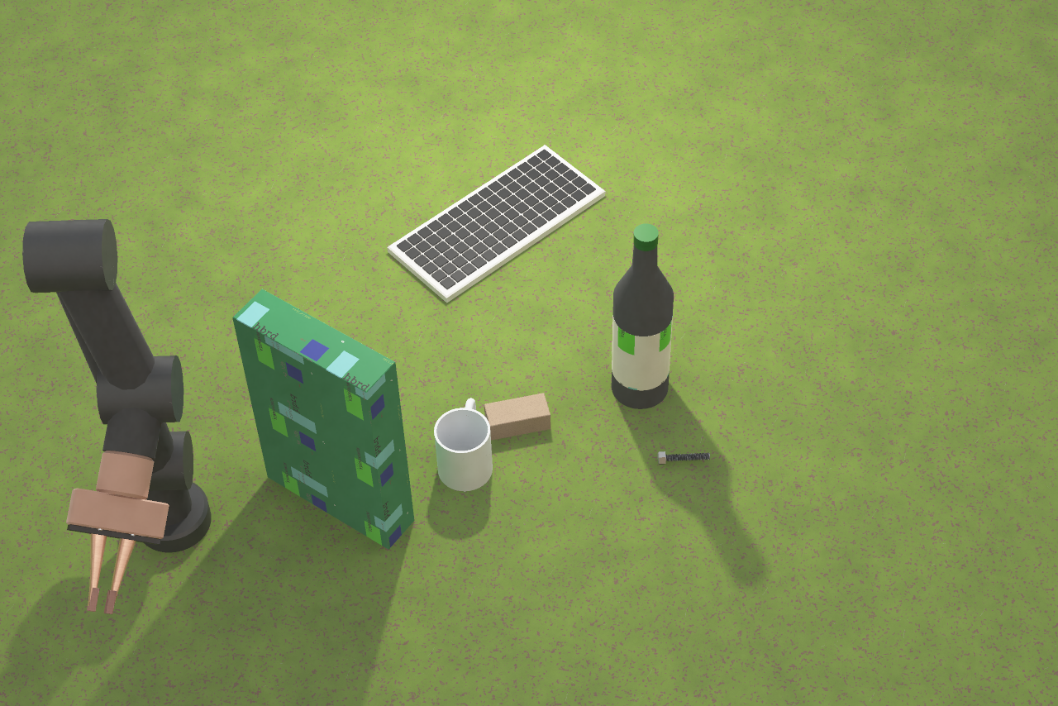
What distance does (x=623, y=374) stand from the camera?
244.0 cm

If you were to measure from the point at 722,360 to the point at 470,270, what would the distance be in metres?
0.38

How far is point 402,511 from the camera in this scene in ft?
7.65

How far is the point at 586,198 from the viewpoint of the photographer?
2.71 meters

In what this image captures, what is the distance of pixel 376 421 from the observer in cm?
215.8

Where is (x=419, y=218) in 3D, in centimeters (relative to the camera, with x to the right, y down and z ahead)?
(-15.8, -19.4, 271.0)

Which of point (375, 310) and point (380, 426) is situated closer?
point (380, 426)

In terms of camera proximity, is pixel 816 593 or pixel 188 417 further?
pixel 188 417

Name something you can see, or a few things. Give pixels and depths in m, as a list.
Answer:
- bottle (642, 326): 2.353 m
- mug (464, 448): 2.444 m

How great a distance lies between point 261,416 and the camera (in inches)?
91.01

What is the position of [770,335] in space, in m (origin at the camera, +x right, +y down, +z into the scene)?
(0.329, -0.024, 2.559)

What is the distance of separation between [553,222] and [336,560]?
62.2cm

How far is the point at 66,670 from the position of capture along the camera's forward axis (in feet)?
7.39

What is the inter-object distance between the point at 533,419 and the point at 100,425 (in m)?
0.57

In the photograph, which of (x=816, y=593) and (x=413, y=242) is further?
(x=413, y=242)

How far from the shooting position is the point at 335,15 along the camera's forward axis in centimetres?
299.5

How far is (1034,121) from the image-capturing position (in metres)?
2.81

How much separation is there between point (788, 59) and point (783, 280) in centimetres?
45.8
